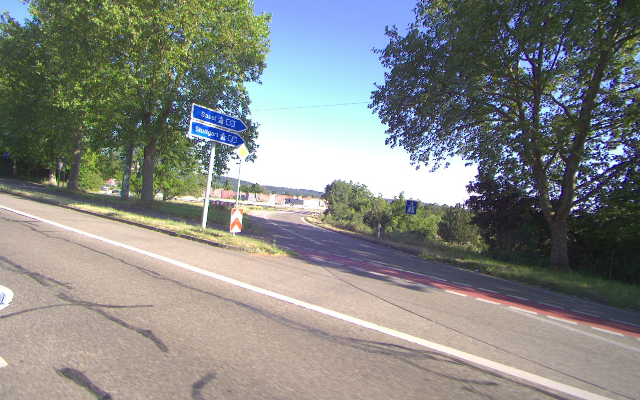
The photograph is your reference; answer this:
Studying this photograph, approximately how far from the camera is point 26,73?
2331 centimetres

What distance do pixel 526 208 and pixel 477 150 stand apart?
510 centimetres

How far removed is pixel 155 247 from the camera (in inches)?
336

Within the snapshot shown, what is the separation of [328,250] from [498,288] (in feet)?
20.1

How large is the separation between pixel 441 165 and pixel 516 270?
936cm

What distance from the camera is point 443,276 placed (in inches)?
416

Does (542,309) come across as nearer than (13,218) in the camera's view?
Yes

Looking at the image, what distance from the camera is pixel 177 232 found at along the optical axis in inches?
435

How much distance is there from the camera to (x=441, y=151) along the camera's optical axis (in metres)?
21.1

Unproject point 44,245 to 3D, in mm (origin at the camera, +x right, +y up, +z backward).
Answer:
(-5916, -749, -7038)

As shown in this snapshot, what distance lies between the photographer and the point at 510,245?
735 inches

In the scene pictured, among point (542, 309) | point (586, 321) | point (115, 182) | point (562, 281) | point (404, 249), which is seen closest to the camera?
point (586, 321)

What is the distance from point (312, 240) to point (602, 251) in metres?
14.2

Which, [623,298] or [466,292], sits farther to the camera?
[623,298]

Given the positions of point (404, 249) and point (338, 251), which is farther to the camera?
point (404, 249)

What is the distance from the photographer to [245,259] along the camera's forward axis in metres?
8.64

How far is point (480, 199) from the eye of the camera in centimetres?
1870

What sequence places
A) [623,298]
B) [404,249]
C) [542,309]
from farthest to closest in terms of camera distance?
[404,249] → [623,298] → [542,309]

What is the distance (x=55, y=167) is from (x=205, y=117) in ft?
132

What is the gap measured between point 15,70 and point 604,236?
3838 cm

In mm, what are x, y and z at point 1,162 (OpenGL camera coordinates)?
(-48545, 6780, -49927)

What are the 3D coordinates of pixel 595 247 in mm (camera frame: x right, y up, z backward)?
(13515, -1829, -16215)

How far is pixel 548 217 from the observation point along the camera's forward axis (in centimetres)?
1586
